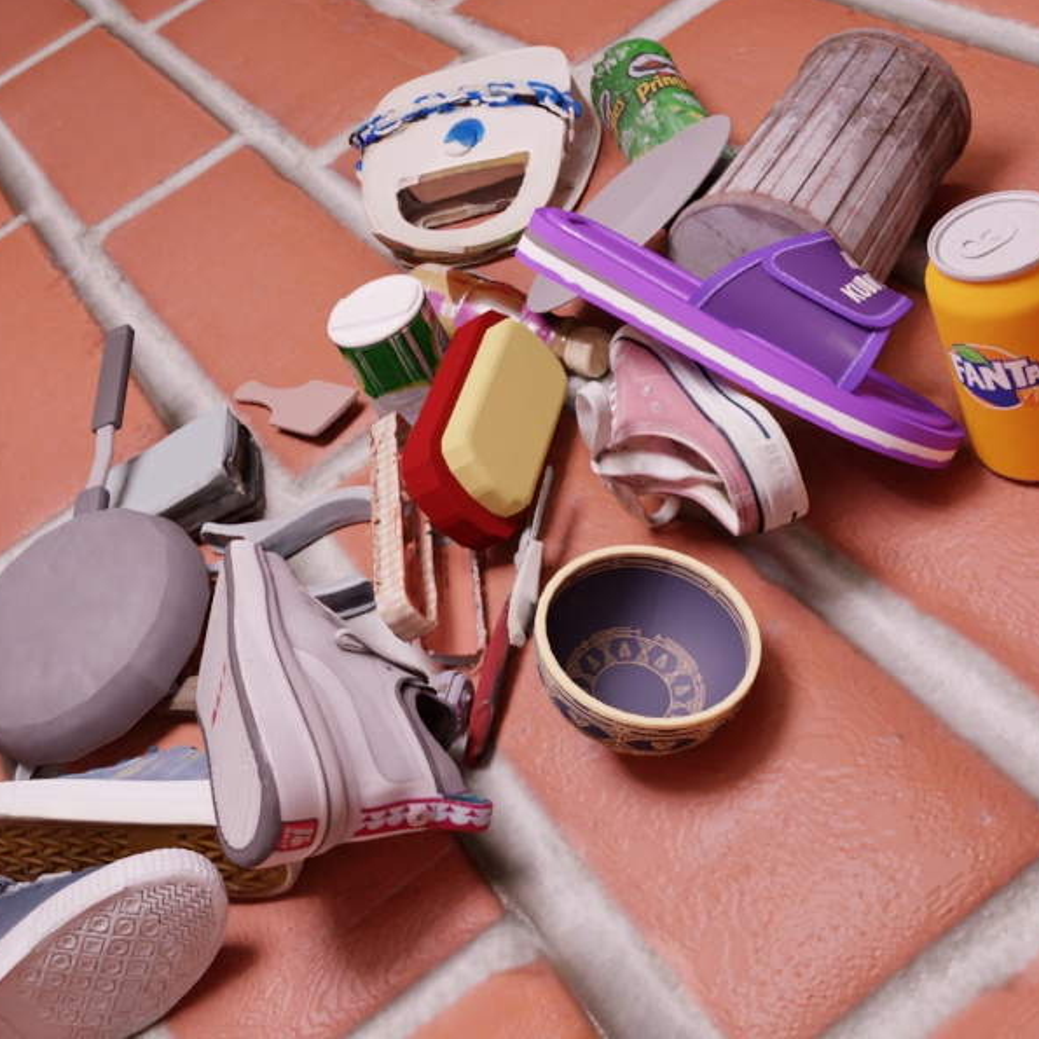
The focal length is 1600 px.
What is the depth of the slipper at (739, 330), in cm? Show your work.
Opposite edges: (532, 214), (963, 429)
Physical span parallel to the image plane: about 26.4 cm
Span in the image = sqrt((963 - 532)^2 + (429 - 214)^2) = 482 px
Distance = focal length * physical span / span in the image = 1600 * 26.4 / 482 = 87.6 cm
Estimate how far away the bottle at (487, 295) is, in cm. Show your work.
Opposite edges: (409, 274), (609, 341)
Physical span parallel to the image plane: about 14.6 cm
Span in the image = sqrt((609 - 409)^2 + (341 - 274)^2) = 211 px
Distance = focal length * physical span / span in the image = 1600 * 14.6 / 211 = 110.7 cm
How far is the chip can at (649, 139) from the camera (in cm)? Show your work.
Opposite edges: (646, 38), (646, 241)
Physical span parallel to the image plane: about 15.1 cm
Span in the image = 241 - 38 = 203 px
Distance = focal length * physical span / span in the image = 1600 * 15.1 / 203 = 119.0 cm
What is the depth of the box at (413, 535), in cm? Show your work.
Opposite edges: (396, 411), (409, 644)
Physical span parallel to the image plane: about 14.1 cm
Span in the image = sqrt((409 - 396)^2 + (644 - 411)^2) = 233 px
Distance = focal length * physical span / span in the image = 1600 * 14.1 / 233 = 96.8 cm
